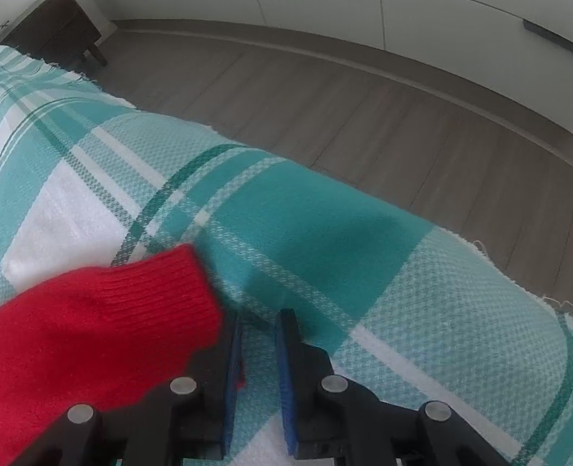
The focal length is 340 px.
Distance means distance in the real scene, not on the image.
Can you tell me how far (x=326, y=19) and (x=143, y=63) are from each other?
2.486ft

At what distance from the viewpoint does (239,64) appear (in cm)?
93.6

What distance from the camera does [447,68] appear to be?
647 millimetres

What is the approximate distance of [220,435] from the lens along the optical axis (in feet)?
0.213

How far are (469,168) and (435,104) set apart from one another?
195 millimetres

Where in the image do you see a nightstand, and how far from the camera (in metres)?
(54, 22), 0.935 metres

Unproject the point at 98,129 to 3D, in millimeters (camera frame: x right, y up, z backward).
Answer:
(-110, 62, -170)

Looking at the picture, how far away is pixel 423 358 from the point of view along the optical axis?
0.099 m

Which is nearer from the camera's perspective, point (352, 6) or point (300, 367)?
point (300, 367)

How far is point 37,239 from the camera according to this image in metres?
0.150

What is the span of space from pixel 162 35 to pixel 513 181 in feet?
4.461

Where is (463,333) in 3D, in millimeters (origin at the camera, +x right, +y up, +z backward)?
(61, -34, -99)

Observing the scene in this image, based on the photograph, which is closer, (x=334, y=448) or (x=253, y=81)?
(x=334, y=448)

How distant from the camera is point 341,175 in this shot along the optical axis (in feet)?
2.279

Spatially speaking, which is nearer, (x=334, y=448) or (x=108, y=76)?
(x=334, y=448)

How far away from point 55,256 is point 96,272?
1.46 inches

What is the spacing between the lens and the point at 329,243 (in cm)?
12.3

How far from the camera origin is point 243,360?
11.7 cm
